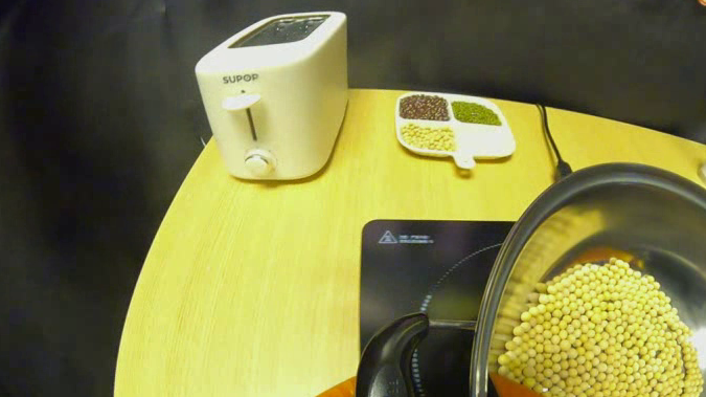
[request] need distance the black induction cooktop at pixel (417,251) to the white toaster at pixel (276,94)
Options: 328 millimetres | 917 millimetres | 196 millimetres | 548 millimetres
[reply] 196 millimetres
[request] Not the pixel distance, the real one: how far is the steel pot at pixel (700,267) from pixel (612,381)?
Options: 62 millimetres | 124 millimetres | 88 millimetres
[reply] 124 millimetres
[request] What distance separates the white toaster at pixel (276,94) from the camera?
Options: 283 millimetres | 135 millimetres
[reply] 283 millimetres
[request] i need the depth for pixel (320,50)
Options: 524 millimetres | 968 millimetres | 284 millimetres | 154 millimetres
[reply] 284 millimetres
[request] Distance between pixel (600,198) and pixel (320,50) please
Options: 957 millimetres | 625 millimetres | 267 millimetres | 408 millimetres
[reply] 267 millimetres
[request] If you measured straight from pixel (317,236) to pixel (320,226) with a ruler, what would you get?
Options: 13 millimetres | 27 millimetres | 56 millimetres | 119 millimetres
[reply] 13 millimetres
